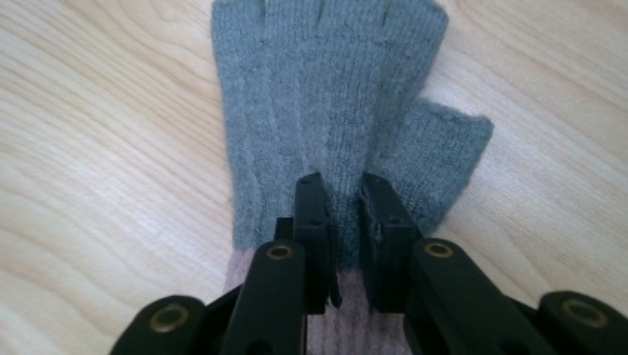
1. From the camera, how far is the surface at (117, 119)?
142 millimetres
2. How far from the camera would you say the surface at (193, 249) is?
135 millimetres
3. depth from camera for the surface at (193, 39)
143 millimetres
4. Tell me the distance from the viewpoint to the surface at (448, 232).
128 millimetres
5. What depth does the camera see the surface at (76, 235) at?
139 millimetres
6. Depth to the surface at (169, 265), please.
135 millimetres
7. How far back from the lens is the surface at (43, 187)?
142 millimetres
